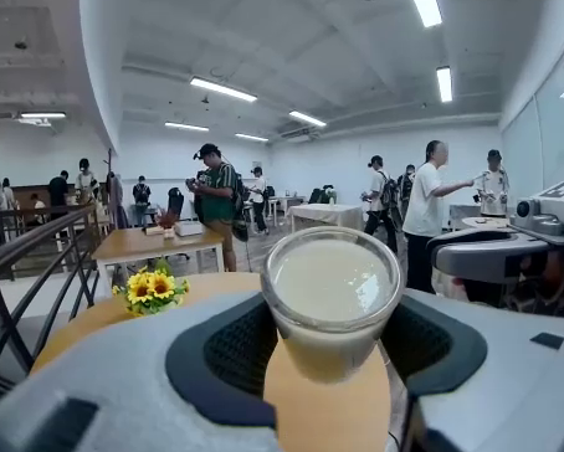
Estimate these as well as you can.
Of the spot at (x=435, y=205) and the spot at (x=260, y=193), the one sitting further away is the spot at (x=260, y=193).
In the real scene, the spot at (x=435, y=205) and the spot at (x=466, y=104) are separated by 12.1 ft, point to point.
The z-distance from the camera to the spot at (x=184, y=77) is 10.0 ft.
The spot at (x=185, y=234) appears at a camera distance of 5.5 ft.
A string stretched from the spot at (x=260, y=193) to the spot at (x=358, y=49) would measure 12.1 ft.
